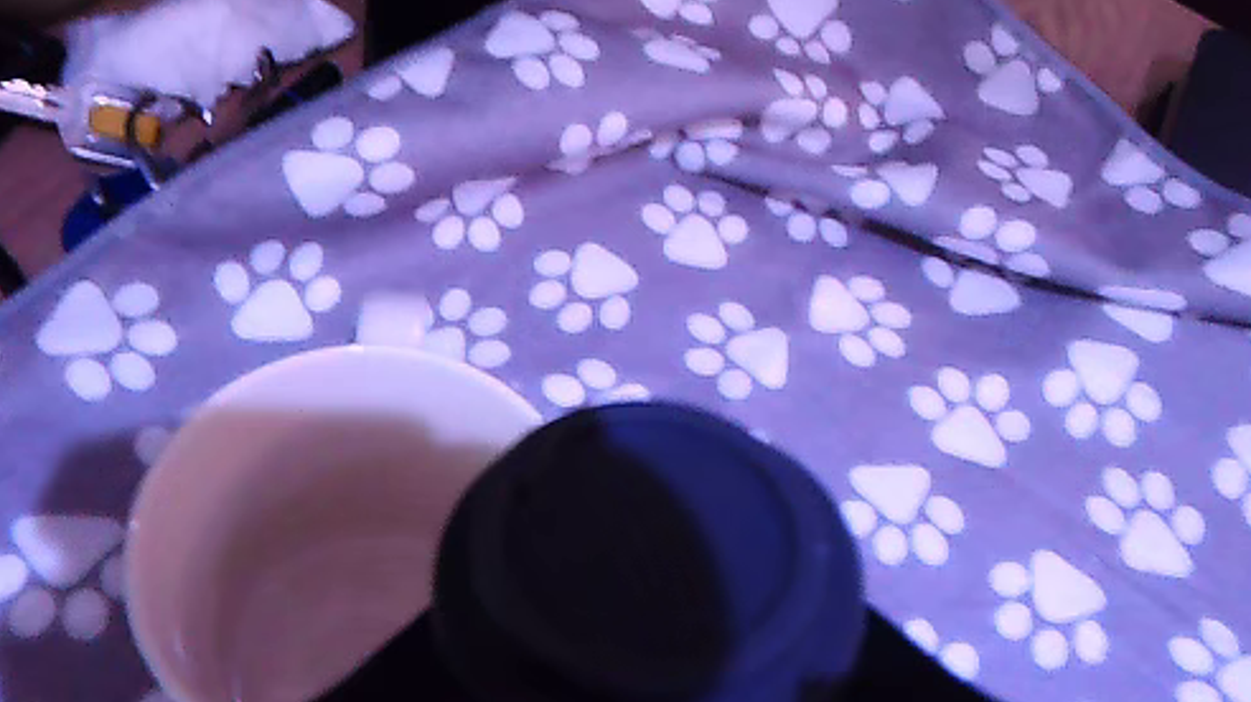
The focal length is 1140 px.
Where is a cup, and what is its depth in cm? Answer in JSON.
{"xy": [291, 515], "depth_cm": 25.9}
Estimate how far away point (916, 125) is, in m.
0.385
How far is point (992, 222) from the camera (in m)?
0.346
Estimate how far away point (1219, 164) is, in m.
0.376
